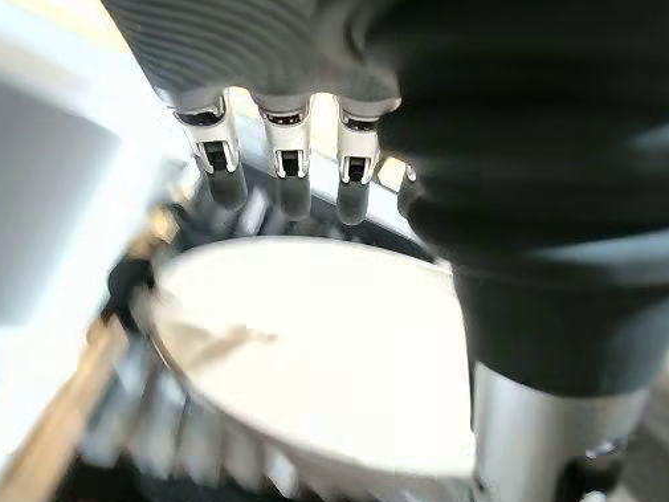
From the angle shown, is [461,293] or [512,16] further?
[461,293]

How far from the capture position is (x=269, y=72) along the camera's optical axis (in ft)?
0.274

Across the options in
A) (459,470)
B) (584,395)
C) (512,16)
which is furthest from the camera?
(459,470)

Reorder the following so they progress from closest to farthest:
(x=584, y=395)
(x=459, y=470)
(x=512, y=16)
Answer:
(x=512, y=16)
(x=584, y=395)
(x=459, y=470)

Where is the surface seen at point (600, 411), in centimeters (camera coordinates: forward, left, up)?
(7.0, -4.5, -2.8)

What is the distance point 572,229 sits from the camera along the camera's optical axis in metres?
0.058

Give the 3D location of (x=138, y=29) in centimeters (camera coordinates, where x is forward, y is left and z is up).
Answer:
(7.7, 3.5, 3.9)

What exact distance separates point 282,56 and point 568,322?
0.066 metres

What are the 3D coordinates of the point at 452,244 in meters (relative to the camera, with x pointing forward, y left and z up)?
(0.067, -0.019, 0.001)

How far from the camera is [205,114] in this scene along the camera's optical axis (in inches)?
4.76

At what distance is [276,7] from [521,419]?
8.1cm

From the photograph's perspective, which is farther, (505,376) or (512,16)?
(505,376)

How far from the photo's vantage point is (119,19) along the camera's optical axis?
76 millimetres

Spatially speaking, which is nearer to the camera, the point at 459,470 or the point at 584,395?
the point at 584,395

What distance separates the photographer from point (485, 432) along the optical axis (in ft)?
0.274

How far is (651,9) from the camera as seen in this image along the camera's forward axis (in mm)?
45

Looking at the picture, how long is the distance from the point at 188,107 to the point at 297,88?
34 millimetres

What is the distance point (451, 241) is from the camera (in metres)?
0.067

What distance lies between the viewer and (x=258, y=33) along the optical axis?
0.238ft

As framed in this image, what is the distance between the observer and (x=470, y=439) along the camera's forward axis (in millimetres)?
190

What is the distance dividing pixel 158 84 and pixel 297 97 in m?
0.031
